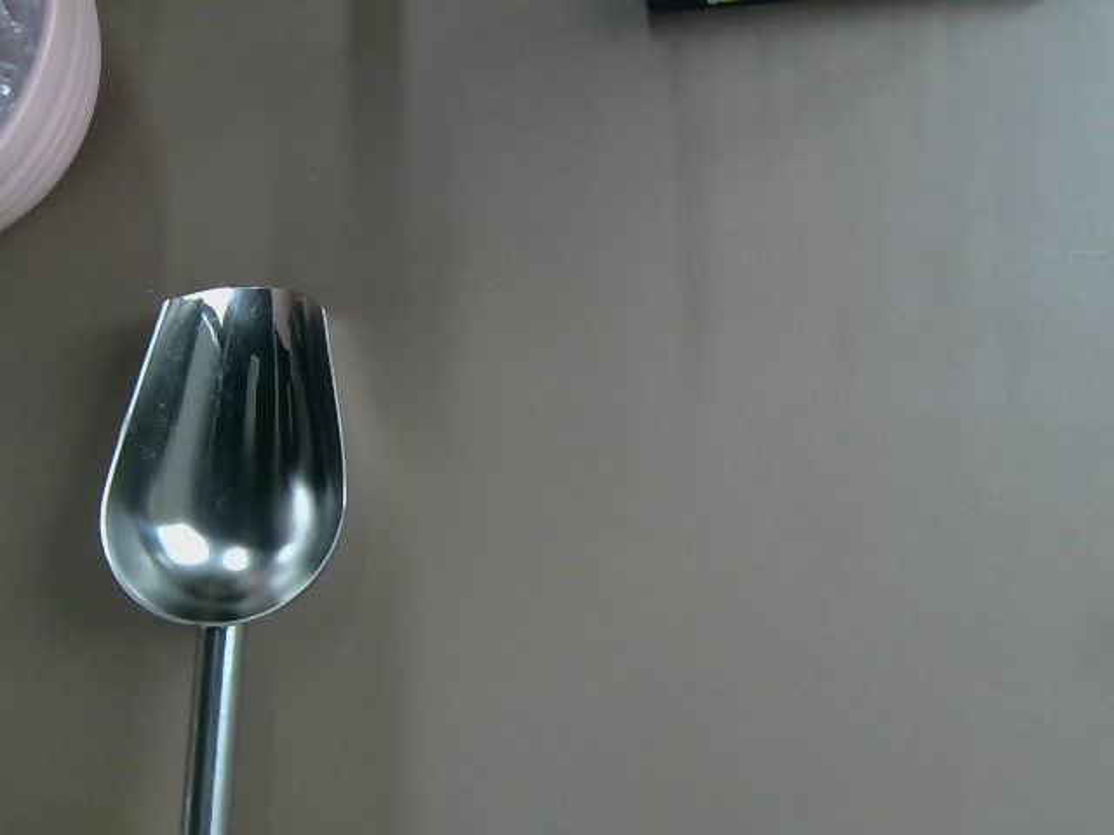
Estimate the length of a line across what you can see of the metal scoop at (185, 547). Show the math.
Real size ≈ 8.7 cm
Edge pixels: (101, 524), (309, 582)
Size in the image = sqrt((309 - 101)^2 + (582 - 524)^2) = 216 px
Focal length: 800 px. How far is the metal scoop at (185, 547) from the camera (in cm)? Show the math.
Depth = focal length * real size / size in the image = 800 * 8.7 / 216 = 32.2 cm
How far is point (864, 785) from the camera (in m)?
0.38
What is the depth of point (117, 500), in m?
0.33
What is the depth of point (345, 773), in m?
0.37
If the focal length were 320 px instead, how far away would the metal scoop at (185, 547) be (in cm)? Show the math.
Depth = focal length * real size / size in the image = 320 * 8.7 / 216 = 12.9 cm
